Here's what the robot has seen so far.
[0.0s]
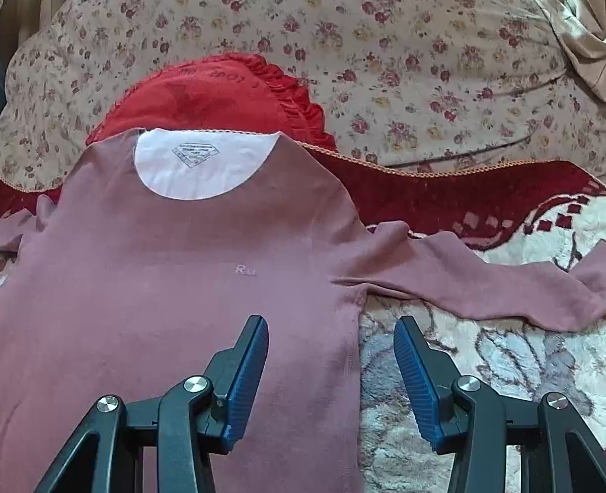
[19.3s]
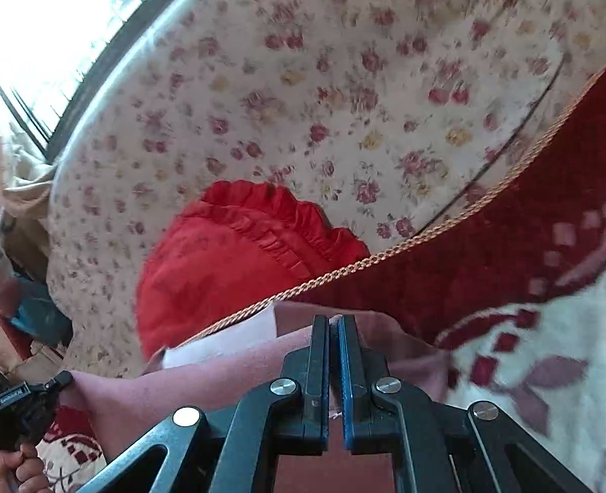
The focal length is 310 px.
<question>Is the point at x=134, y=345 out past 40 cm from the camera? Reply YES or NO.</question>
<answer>YES.</answer>
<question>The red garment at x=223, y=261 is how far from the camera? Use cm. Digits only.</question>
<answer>33.8</answer>
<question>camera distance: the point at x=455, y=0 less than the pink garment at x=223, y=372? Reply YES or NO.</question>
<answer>NO.</answer>
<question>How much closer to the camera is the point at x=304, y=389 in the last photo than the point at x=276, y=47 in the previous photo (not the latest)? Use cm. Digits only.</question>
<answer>37.6</answer>
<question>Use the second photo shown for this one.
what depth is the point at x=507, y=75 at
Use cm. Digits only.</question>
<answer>25.4</answer>
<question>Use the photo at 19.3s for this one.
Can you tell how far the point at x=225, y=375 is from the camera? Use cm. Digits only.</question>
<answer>15.7</answer>
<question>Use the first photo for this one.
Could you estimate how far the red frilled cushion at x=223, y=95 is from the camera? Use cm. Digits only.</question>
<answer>37.2</answer>
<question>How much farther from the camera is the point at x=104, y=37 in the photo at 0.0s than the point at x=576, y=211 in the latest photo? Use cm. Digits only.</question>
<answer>25.0</answer>
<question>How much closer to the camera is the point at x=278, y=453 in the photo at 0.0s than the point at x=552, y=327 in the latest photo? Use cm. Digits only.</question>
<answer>3.2</answer>
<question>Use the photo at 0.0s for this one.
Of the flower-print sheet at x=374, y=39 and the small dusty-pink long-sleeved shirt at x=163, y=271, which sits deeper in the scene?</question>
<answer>flower-print sheet</answer>
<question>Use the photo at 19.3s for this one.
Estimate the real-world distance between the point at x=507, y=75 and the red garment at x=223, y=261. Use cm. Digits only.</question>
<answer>38.6</answer>
